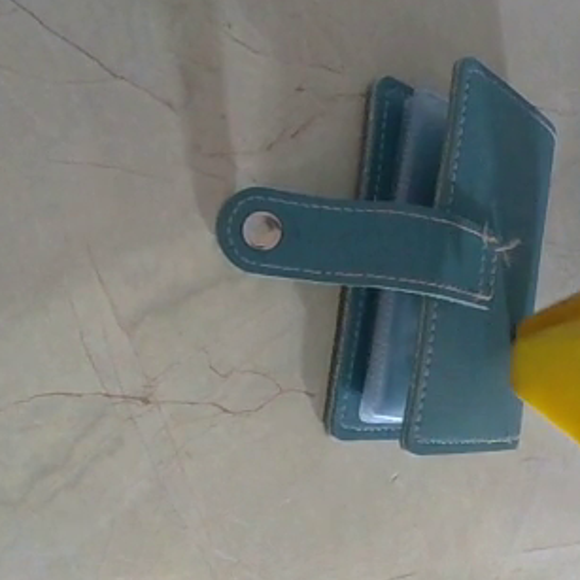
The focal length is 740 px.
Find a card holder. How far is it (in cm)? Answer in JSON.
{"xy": [456, 257], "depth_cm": 19.0}
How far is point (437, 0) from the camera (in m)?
0.22
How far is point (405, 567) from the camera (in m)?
0.25
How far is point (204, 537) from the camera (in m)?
0.19
